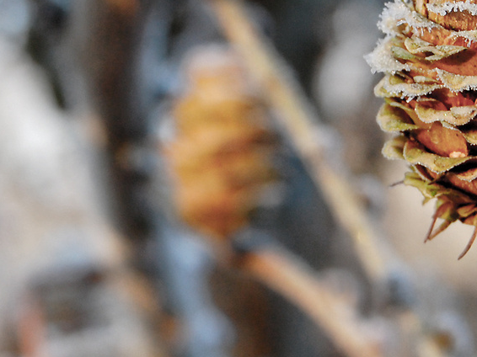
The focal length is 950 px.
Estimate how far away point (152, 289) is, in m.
0.153
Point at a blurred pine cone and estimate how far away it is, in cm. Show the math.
Position in the image: (219, 144)
Endpoints: (214, 45), (221, 237)
Apparent span = √((221 − 214)² + (237 − 45)²) = 192 px
Physical span ≈ 3.1 cm
Distance = focal length × physical span / apparent span = 950 × 3.1 / 192 = 15.3 cm
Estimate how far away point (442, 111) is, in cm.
6.9
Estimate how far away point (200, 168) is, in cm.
15.1
